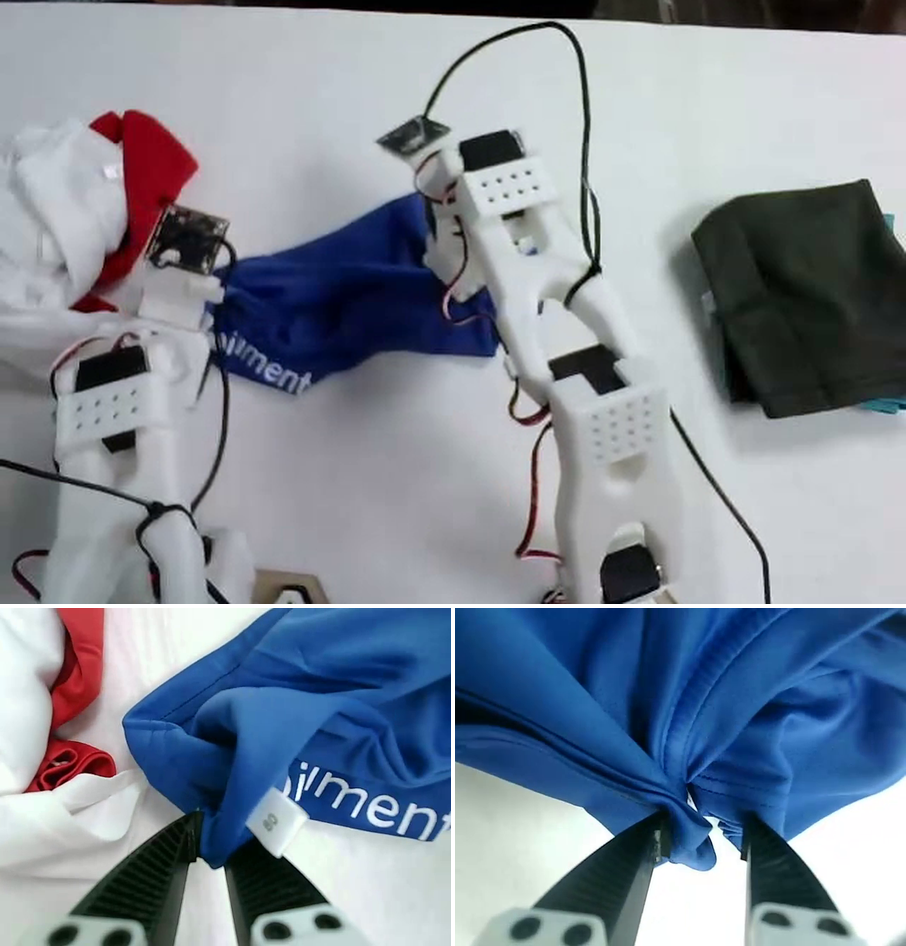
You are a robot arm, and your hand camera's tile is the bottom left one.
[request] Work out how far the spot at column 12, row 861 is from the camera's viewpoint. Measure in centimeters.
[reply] 14 centimeters from the camera.
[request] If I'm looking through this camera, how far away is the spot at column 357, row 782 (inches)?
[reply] About 5 inches from the camera.
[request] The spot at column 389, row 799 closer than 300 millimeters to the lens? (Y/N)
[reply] Y
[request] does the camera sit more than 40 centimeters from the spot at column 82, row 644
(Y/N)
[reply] N
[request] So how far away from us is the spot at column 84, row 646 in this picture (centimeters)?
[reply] Approximately 15 centimeters.
